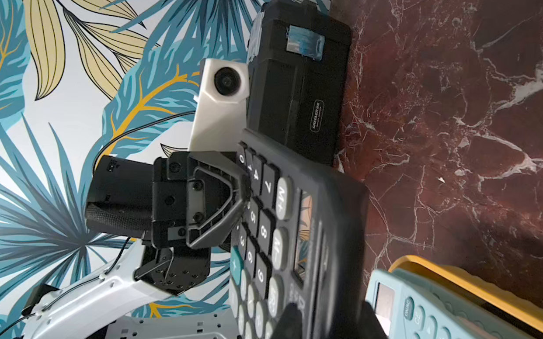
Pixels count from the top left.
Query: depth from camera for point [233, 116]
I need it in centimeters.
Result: Roughly 25.9 centimetres from the viewpoint.
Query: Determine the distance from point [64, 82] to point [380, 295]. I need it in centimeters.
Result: About 72.7 centimetres apart.
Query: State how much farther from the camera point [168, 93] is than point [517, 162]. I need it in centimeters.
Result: Around 49.6 centimetres deeper.
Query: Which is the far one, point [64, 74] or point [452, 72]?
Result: Point [64, 74] is the farther one.
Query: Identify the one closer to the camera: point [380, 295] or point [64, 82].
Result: Point [380, 295] is closer.
